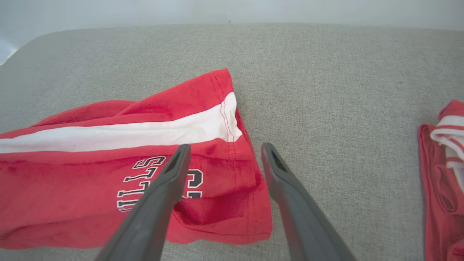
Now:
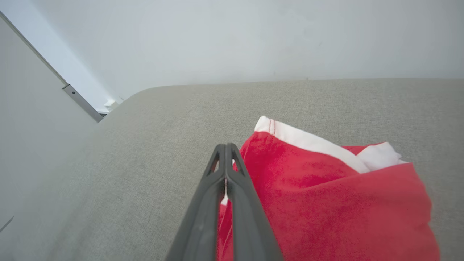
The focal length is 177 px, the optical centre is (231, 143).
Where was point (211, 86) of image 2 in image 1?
[105, 32]
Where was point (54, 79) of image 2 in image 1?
out of view
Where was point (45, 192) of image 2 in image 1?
out of view
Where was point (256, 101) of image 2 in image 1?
[147, 52]
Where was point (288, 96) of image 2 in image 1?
[182, 46]
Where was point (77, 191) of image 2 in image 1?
out of view
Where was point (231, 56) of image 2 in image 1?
out of view
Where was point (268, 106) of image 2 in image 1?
[158, 59]
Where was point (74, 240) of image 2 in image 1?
out of view
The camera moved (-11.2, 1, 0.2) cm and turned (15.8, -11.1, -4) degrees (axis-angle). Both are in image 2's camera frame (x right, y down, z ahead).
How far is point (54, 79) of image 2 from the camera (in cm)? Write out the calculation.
Same point in image 1: out of view, so can't triangulate
Depth by eye ~ 80.1 cm
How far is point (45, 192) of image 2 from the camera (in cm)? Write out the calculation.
Same point in image 1: out of view, so can't triangulate
Depth by eye ~ 34.5 cm
